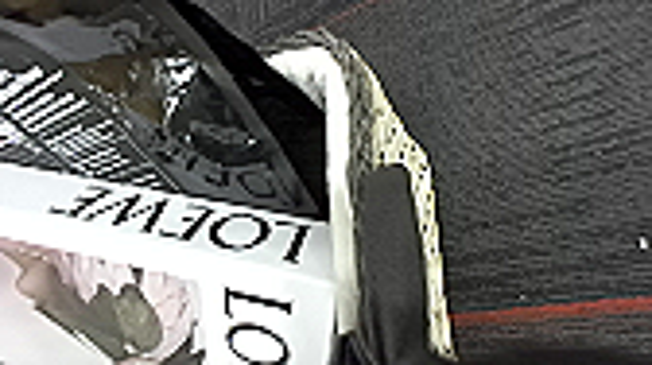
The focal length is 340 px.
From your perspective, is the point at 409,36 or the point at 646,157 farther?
the point at 409,36

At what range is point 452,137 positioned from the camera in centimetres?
28.8

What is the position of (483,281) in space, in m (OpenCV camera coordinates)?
(0.124, 0.072, 0.252)

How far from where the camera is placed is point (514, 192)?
25.6 cm

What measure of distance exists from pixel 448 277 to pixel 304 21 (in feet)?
1.072

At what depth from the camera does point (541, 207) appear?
0.804 feet

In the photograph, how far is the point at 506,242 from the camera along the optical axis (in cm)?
25.1

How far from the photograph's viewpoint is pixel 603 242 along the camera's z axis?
0.223 metres

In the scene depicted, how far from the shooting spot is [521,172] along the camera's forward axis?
0.257 metres

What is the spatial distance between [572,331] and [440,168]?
14.3cm

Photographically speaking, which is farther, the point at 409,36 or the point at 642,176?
the point at 409,36

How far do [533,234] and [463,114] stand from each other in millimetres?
111

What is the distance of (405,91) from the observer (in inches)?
12.59

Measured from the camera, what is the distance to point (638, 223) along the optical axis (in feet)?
0.712

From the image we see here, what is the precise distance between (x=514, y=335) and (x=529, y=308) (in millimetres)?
22

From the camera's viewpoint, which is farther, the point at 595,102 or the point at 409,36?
the point at 409,36

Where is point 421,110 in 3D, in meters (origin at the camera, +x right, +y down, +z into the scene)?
(0.095, -0.068, 0.308)

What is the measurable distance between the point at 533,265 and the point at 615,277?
4.5 cm

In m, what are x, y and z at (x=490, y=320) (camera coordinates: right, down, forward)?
(0.126, 0.097, 0.243)

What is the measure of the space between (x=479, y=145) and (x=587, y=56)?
99 mm

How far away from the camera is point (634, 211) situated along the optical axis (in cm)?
21.9
